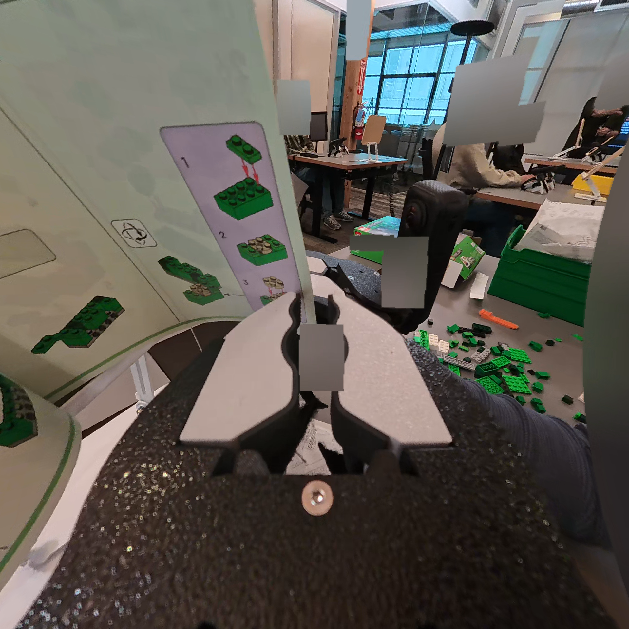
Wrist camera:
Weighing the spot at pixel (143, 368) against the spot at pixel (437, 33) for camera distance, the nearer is the spot at pixel (143, 368).
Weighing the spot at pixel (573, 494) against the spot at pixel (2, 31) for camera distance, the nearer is the spot at pixel (2, 31).
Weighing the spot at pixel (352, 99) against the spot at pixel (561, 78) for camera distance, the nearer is the spot at pixel (352, 99).
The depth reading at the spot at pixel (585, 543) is 251 mm.
